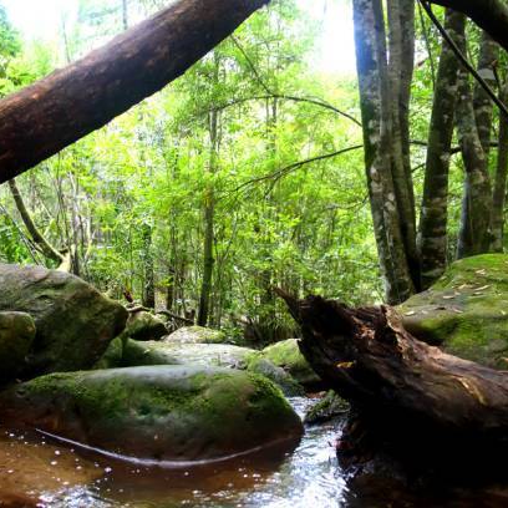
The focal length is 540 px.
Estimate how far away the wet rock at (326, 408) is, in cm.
430.5
